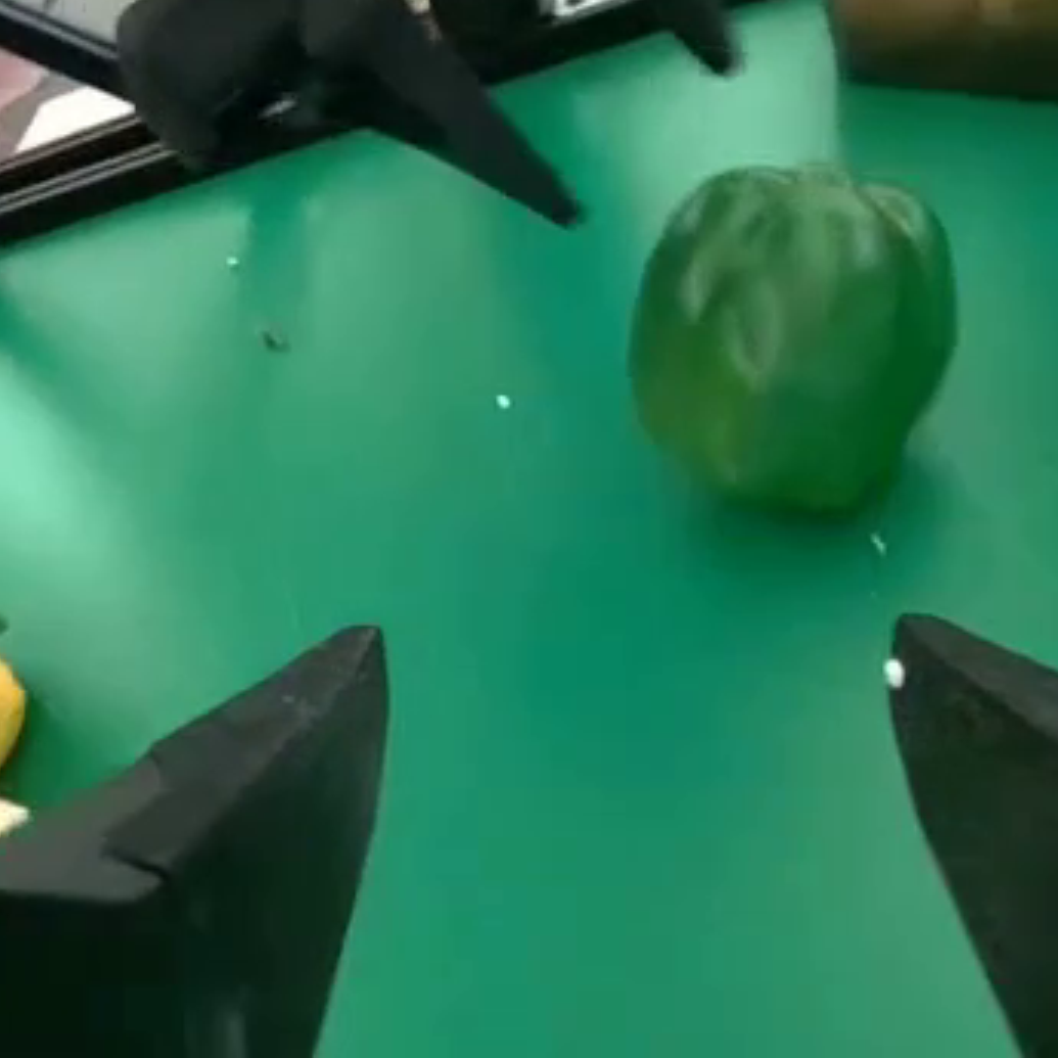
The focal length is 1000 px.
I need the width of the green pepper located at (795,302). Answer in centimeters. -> 7.9
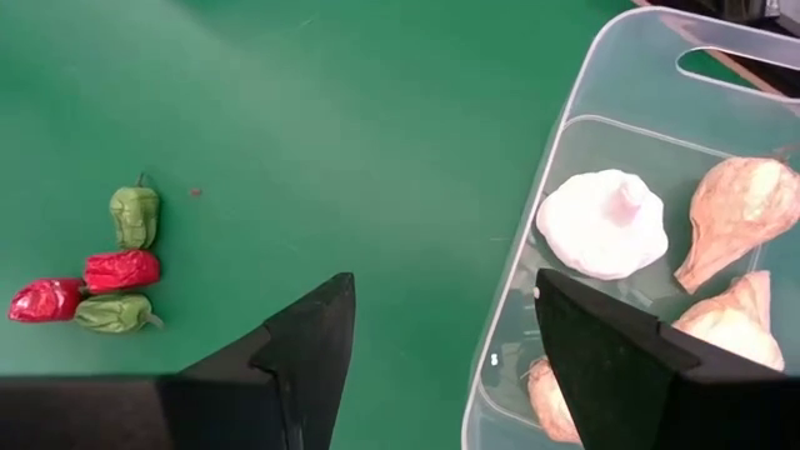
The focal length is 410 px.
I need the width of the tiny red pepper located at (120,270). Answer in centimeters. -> 2.0
